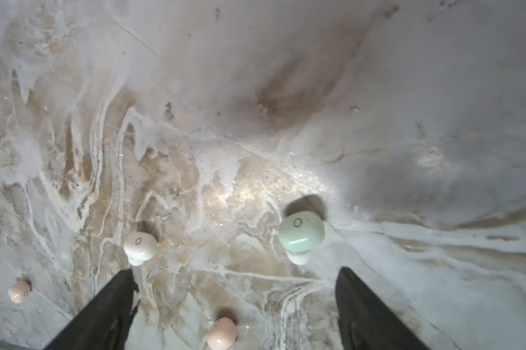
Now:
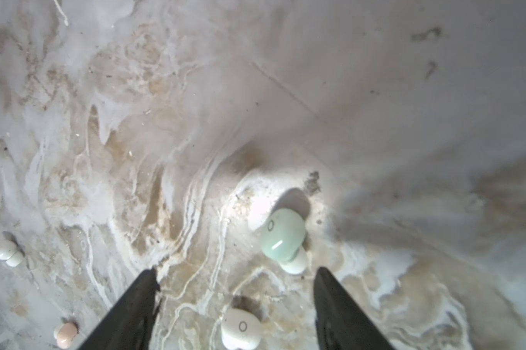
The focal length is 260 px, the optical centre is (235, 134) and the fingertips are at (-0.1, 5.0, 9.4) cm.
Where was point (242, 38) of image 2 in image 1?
[105, 2]
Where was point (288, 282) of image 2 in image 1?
[169, 201]
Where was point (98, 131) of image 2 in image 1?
[19, 92]
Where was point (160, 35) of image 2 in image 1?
[51, 4]
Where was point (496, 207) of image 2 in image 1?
[274, 112]
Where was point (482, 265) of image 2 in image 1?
[276, 159]
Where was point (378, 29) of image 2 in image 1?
out of view
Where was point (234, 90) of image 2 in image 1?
[107, 44]
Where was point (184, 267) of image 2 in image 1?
[99, 204]
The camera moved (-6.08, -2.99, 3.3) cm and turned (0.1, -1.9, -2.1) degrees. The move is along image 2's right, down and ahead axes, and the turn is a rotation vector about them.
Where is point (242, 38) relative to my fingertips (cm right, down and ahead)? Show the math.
Same point in image 1: (105, 2)
Lens distortion: small
Corrected for the turn = (105, 2) rotated by (-0.1, 1.9, 2.1) degrees = (121, 0)
Disparity in x = 121 - 242 = -121 px
Pixels from centre = 121 - 235 = -114 px
Depth = (focal length * move right - pixels from centre * move ahead) / disparity = (260 * (-6.08) - (-114) * 3.3) / (-121) = (-1580.8 - (-376.2)) / (-121) = -1204.6 / (-121) = 10.0 cm
Right of the camera ~ 0.3 cm
Down from the camera ~ -3.4 cm
Offset = (right, down, depth) - fingertips = (0.3, -3.4, 10.0) - (-0.1, 5.0, 9.4) = (0.4, -8.4, 0.6) cm
Between the fingers? no
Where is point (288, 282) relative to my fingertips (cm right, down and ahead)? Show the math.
Same point in image 1: (169, 201)
Lens distortion: small
Corrected for the turn = (169, 201) rotated by (-0.1, 1.9, 2.1) degrees = (176, 199)
Disparity in x = 176 - 288 = -112 px
Pixels from centre = 176 - 235 = -59 px
Depth = (focal length * move right - pixels from centre * move ahead) / disparity = (260 * (-6.08) - (-59) * 3.3) / (-112) = (-1580.8 - (-194.7)) / (-112) = -1386.1 / (-112) = 12.4 cm
Right of the camera ~ 2.5 cm
Down from the camera ~ 6.7 cm
Offset = (right, down, depth) - fingertips = (2.5, 6.7, 12.4) - (-0.1, 5.0, 9.4) = (2.6, 1.7, 3.0) cm
Between the fingers? no
